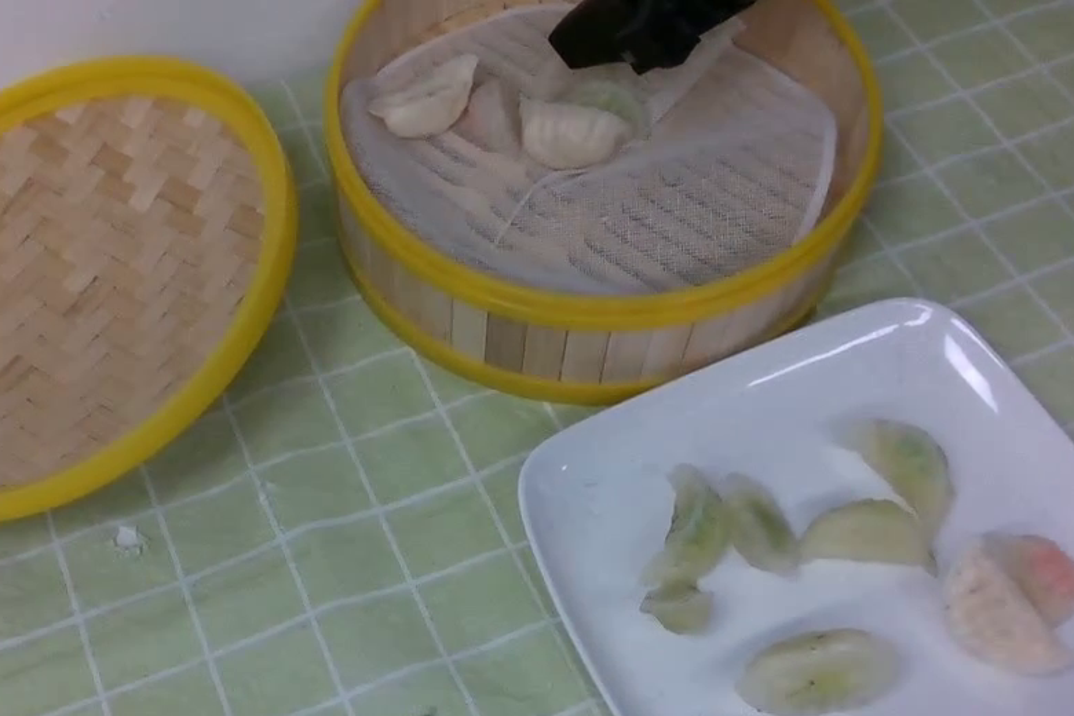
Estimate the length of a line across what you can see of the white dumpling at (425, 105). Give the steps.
True span ≈ 5.1 cm
Opposite edges: (386, 126), (473, 82)
Apparent span = sqrt((473 - 386)^2 + (126 - 82)^2) = 97 px
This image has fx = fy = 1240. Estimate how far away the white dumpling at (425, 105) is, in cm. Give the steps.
Distance = focal length * true span / apparent span = 1240 * 5.1 / 97 = 65.2 cm
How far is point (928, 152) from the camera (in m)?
0.649
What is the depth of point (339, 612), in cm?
54.0
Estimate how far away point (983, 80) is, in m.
0.671
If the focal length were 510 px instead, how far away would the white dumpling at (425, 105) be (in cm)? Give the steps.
Distance = focal length * true span / apparent span = 510 * 5.1 / 97 = 26.8 cm
